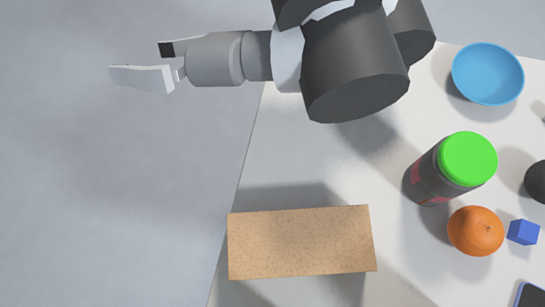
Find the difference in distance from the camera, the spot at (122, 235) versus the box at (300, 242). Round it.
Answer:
80 centimeters.
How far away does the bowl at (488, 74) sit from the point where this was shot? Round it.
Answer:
62 centimeters.
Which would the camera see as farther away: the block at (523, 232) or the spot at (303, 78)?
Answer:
The block at (523, 232).
